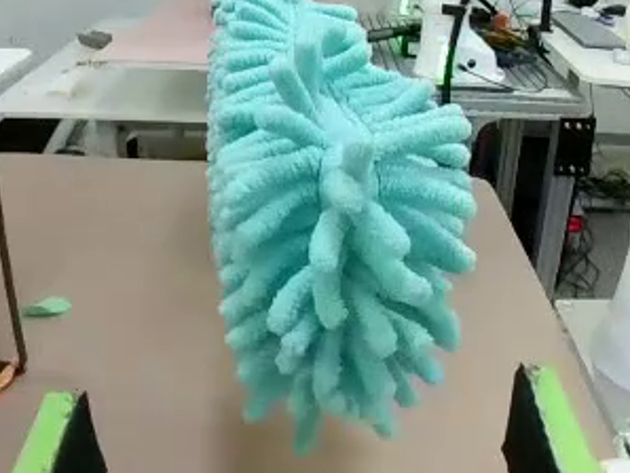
Which is further off, point (174, 317) or point (430, 24)? Point (430, 24).
Can you see whether point (390, 465) or point (36, 100) is farther from the camera? Point (36, 100).
I want to know how far point (161, 417) is from the camera. Approx. 0.47 m.
Point (187, 96) or point (593, 182), farther from camera? Point (593, 182).
I'm wondering how far point (174, 317) is from point (430, 24). Approx. 1.30 m.
